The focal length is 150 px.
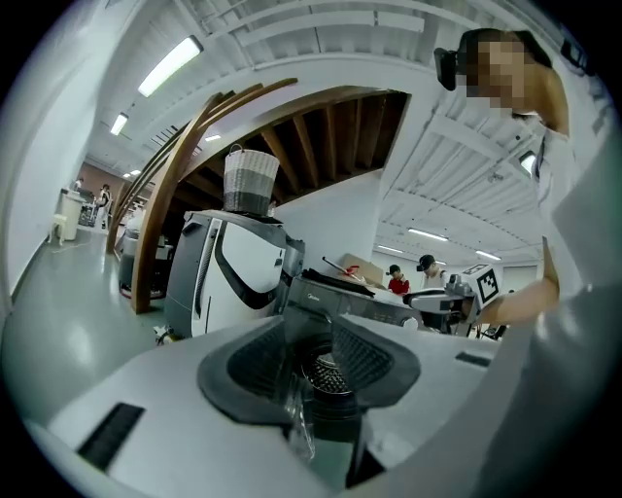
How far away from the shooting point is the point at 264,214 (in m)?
1.030

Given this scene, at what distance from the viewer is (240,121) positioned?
0.961 m

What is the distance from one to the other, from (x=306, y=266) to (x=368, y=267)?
0.850 metres

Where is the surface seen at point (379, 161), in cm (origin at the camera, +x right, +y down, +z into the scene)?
(107.6, -131.7, 195.3)

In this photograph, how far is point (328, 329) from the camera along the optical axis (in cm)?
52.2

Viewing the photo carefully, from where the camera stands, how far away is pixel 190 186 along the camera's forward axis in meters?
1.250

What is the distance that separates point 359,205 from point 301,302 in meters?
1.881

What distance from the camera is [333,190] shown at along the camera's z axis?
208.7 cm

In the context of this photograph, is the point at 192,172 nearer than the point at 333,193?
Yes

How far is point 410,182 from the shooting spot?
2205 mm

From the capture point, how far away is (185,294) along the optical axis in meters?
0.712

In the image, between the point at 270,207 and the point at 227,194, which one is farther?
the point at 270,207

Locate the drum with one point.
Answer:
(326, 375)

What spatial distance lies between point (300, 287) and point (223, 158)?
1.294 m

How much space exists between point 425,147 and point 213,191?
265.0 centimetres

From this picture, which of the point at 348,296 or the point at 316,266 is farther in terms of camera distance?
the point at 316,266

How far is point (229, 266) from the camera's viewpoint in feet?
2.397

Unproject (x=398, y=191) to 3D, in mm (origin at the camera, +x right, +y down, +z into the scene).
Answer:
(1787, -1126, 2573)
